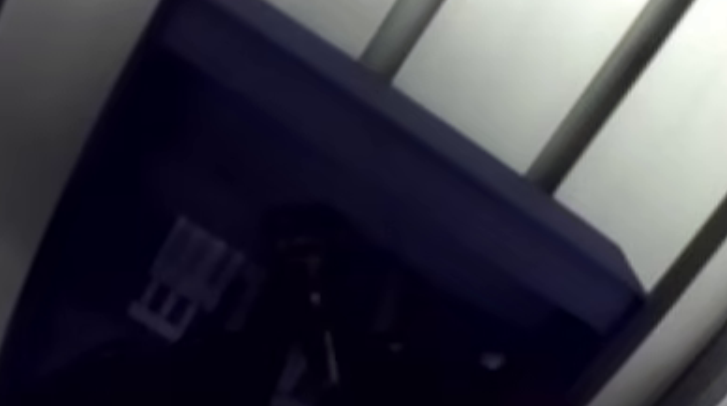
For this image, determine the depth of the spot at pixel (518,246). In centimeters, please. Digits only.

15

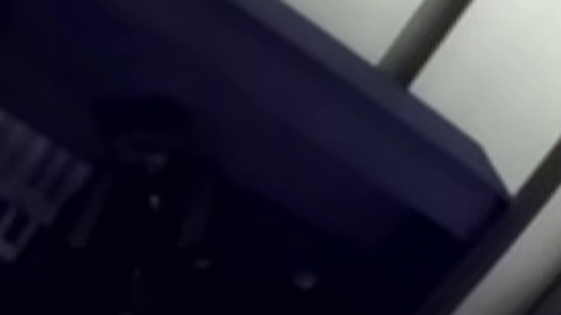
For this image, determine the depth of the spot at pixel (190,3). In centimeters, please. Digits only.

14

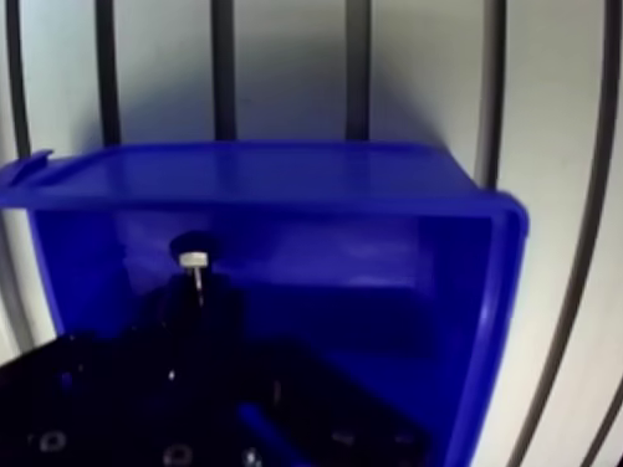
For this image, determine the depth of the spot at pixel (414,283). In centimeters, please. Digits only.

19

